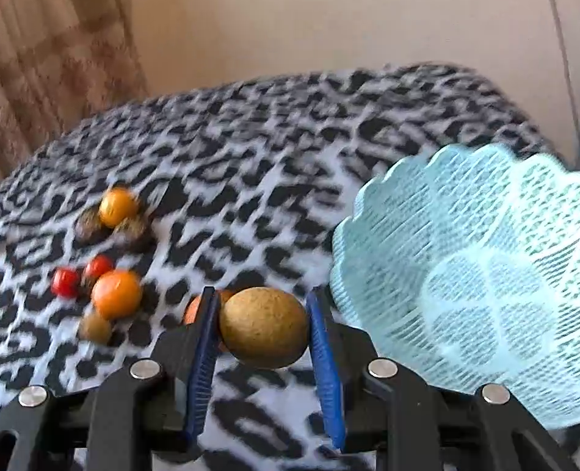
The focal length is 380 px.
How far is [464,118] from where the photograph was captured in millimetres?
396

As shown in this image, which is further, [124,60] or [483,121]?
[124,60]

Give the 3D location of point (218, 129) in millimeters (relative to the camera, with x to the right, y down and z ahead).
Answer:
(-92, -138, 471)

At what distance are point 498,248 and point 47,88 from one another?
3.690ft

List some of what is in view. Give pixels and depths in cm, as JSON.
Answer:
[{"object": "tan-brown oval fruit", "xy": [263, 326], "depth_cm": 10.8}, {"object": "pale blue lacy plastic basket", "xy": [497, 294], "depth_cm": 23.2}]

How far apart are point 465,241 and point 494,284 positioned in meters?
0.044

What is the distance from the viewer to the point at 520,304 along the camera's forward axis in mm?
222

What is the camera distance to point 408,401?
0.221ft

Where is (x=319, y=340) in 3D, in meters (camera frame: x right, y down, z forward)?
(0.008, 0.028, 0.096)

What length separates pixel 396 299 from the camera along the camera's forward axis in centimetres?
23.7

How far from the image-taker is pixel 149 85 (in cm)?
132.1

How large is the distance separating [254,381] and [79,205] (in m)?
0.311

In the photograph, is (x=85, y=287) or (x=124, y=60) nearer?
(x=85, y=287)

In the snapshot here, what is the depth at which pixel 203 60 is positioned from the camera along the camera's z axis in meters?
1.226

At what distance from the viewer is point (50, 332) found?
26.9 centimetres

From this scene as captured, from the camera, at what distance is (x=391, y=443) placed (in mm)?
58

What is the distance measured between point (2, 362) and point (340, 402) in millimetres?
320

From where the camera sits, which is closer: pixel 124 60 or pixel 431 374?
pixel 431 374
